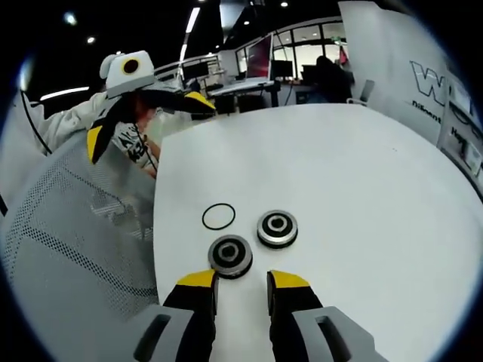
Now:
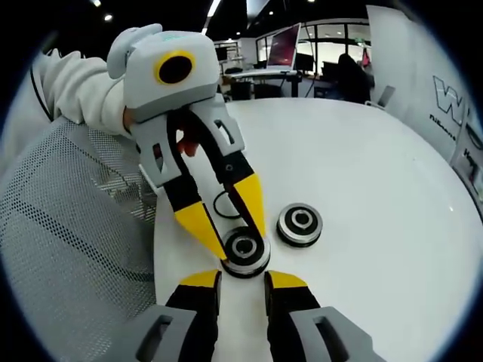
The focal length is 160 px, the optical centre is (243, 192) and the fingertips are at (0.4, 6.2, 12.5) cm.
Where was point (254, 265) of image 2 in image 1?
[238, 266]
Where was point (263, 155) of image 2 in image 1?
[243, 167]
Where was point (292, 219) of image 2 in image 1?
[268, 225]
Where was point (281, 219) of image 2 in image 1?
[259, 226]
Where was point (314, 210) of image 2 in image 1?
[288, 214]
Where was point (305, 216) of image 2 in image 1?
[280, 220]
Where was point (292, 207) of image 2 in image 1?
[268, 214]
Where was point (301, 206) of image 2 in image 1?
[276, 212]
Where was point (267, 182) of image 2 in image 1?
[248, 193]
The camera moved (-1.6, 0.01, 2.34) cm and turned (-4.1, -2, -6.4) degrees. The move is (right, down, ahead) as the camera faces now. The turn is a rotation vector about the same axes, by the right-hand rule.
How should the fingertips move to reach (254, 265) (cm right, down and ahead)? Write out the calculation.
Same point in image 1: (238, 266)
Lens distortion: too large to triangulate
Depth ≈ 11.3 cm
Right of the camera ≈ 0.9 cm
Down from the camera ≈ 5.6 cm
Offset = (right, down, depth) - fingertips = (0.9, 5.6, 11.3) - (0.4, 6.2, 12.5) = (0.5, -0.6, -1.2) cm
If I closed now, would that point be between the fingertips? yes
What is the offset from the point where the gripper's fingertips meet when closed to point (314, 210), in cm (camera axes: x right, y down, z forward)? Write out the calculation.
Same point in image 1: (288, 214)
Lens distortion: too large to triangulate
Depth ≈ 14.0 cm
Right of the camera ≈ 6.7 cm
Down from the camera ≈ 1.8 cm
Offset = (right, down, depth) - fingertips = (6.7, 1.8, 14.0) - (0.4, 6.2, 12.5) = (6.3, -4.4, 1.5) cm
If I closed now, would that point be between the fingertips? no
